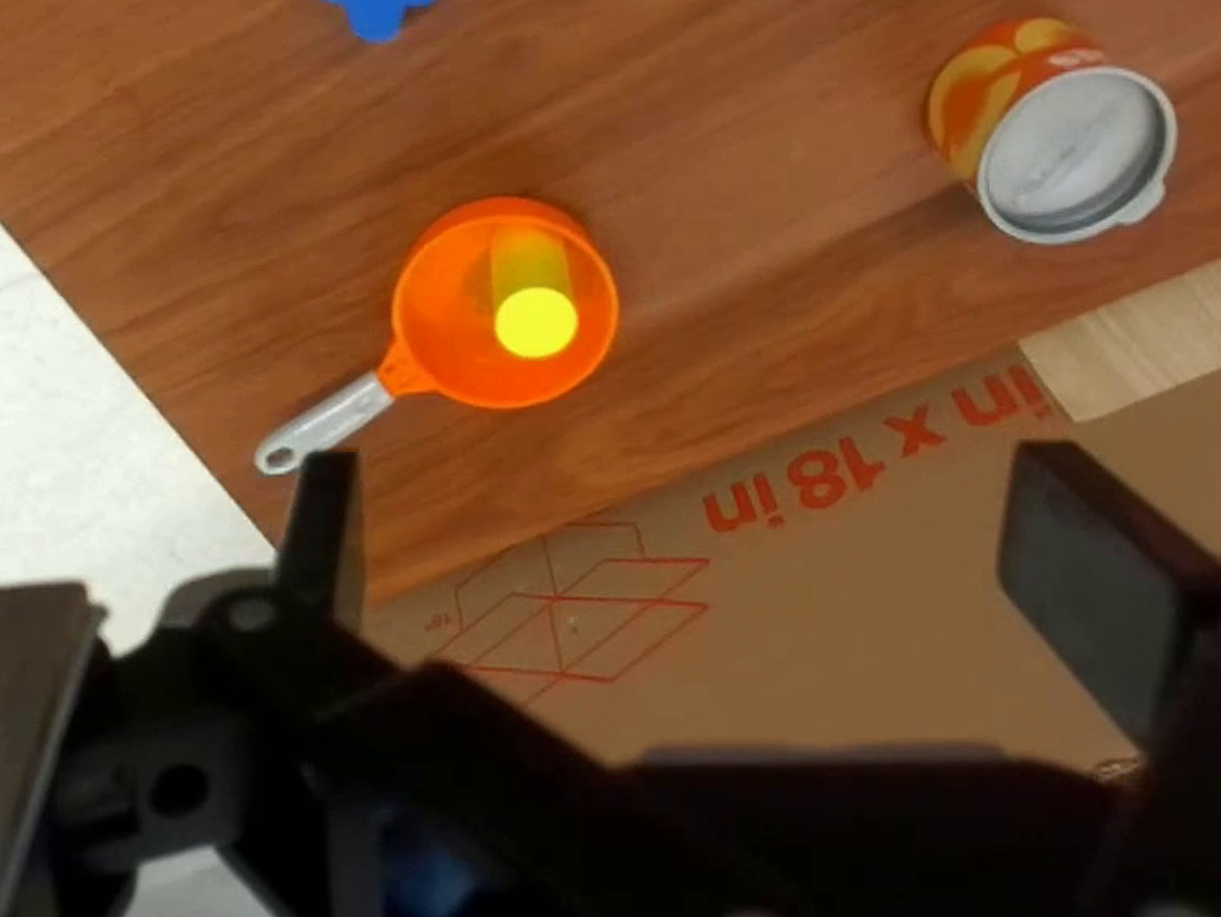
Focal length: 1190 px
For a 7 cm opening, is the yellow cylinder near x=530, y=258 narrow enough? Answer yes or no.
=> yes
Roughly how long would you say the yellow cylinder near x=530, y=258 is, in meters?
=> It measures roughly 0.053 m.
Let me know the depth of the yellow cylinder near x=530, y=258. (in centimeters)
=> The camera is 45.6 cm from the yellow cylinder near x=530, y=258.
